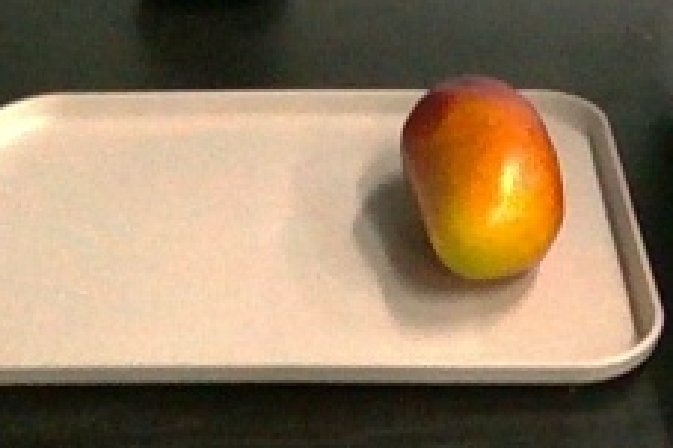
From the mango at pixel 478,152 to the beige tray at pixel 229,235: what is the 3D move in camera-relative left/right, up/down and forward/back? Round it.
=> 10 cm to the left, 3 cm down, 5 cm forward
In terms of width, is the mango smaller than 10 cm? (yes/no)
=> yes
